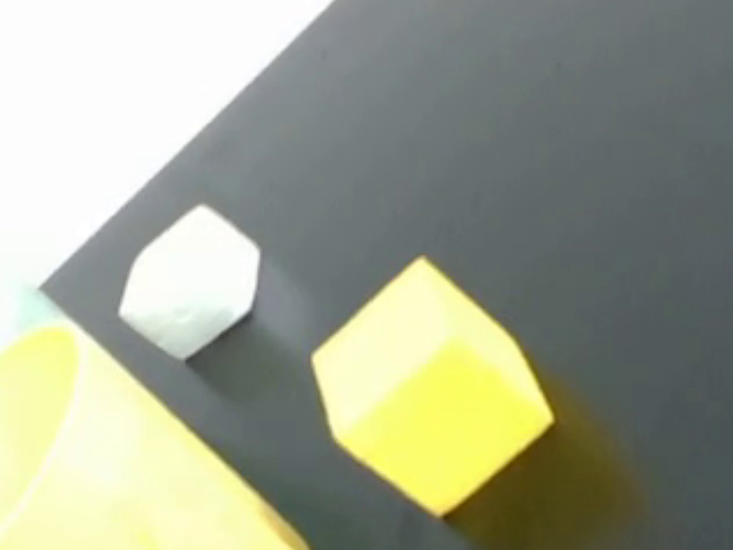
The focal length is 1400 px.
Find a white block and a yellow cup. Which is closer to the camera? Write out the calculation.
White block: pixel (193, 277), depth ≈ 45.6 cm
Yellow cup: pixel (91, 544), depth ≈ 28.8 cm
Comparison: 28.8 < 45.6
Answer: yellow cup
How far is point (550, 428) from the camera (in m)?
0.315
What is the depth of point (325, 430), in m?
0.384
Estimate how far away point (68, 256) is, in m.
0.632
